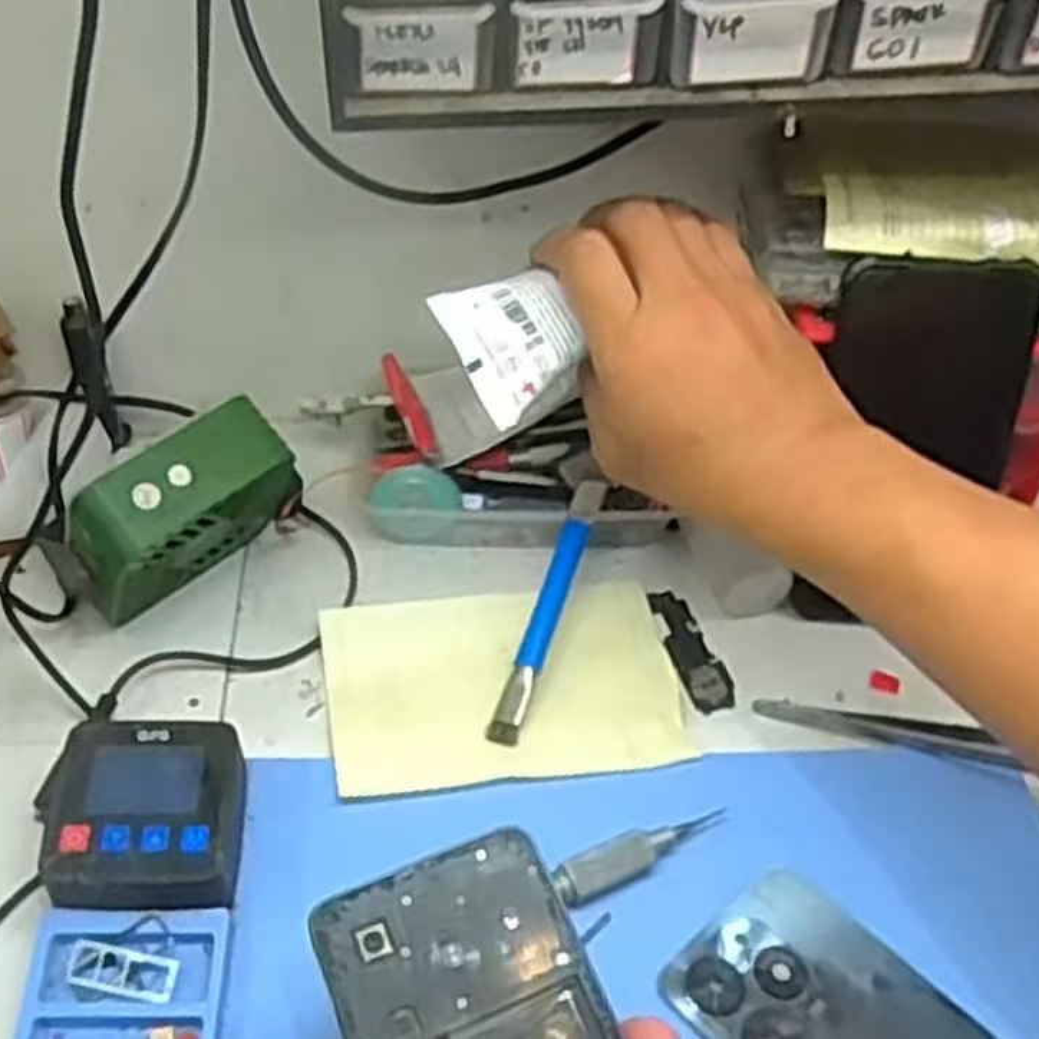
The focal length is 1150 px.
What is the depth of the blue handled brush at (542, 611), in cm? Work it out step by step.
Edge pixels: (597, 477), (497, 744)
True size across the view ≈ 12.6 cm
Size in pixels = sqrt((597 - 497)^2 + (744 - 477)^2) = 285 px
Depth = focal length * true size / size in pixels = 1150 * 12.6 / 285 = 50.8 cm
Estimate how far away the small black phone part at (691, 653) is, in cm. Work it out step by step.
Edge pixels: (664, 591), (721, 711)
True size across the view ≈ 6.0 cm
Size in pixels = sqrt((721 - 664)^2 + (711 - 591)^2) = 133 px
Depth = focal length * true size / size in pixels = 1150 * 6.0 / 133 = 51.9 cm
